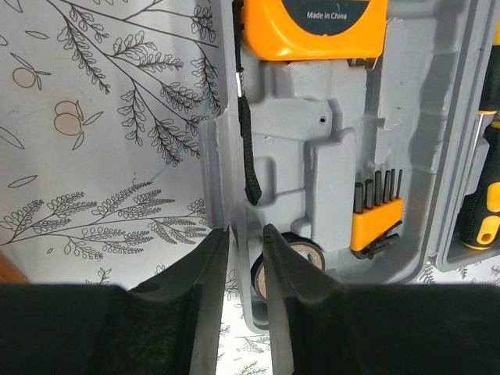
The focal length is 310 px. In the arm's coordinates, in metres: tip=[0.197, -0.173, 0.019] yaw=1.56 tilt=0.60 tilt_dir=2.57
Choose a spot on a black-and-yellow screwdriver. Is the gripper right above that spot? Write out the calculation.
Black-and-yellow screwdriver: at (480, 212)
Spot straight below the gripper: (243, 229)
Offset right in the picture ≈ 0.156 m
Offset up in the picture ≈ -0.011 m (measured parallel to the ground, though from here the point appears above the landing spot)
Picture right, in the arm's axes = (cos(yaw), sin(yaw)) = (cos(1.56), sin(1.56)) = (0.011, 1.000)
Picture up, in the arm's axes = (-sin(yaw), cos(yaw)) = (-1.000, 0.011)
Move = offset right × picture right + offset up × picture up = 0.156 × (0.011, 1.000) + (-0.011) × (-1.000, 0.011) = (0.013, 0.156) m
New position = tip + move = (0.197, -0.173) + (0.013, 0.156) = (0.210, -0.017) m
Length of the move = √(0.013² + 0.156²) = 0.157 m
Lined up (within 0.02 m)? 0.157 ≥ 0.02, so no
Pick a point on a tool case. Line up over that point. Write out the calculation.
Tool case: at (333, 123)
Spot straight below the gripper: (243, 229)
Offset right in the picture ≈ 0.042 m
Offset up in the picture ≈ 0.050 m
Picture right, in the arm's axes = (cos(yaw), sin(yaw)) = (cos(1.56), sin(1.56)) = (0.011, 1.000)
Picture up, in the arm's axes = (-sin(yaw), cos(yaw)) = (-1.000, 0.011)
Move = offset right × picture right + offset up × picture up = 0.042 × (0.011, 1.000) + 0.050 × (-1.000, 0.011) = (-0.050, 0.043) m
New position = tip + move = (0.197, -0.173) + (-0.050, 0.043) = (0.147, -0.130) m
Length of the move = √((-0.050)² + 0.043²) = 0.066 m
Lined up before moving (within 0.02 m)? 0.066 ≥ 0.02, so no
